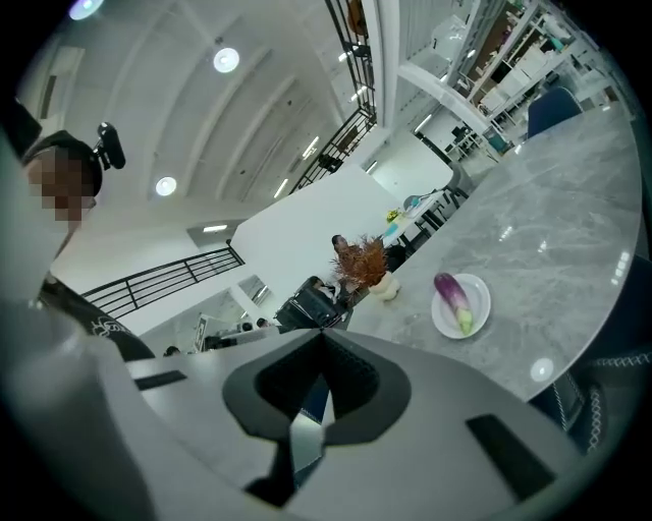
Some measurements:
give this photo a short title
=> robot gripper in a bright workspace
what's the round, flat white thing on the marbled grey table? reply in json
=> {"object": "plate"}
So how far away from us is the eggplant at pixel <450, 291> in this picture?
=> around 0.25 m
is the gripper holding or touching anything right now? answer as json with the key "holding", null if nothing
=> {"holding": null}
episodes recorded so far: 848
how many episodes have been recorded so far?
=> 848 episodes have been recorded so far.
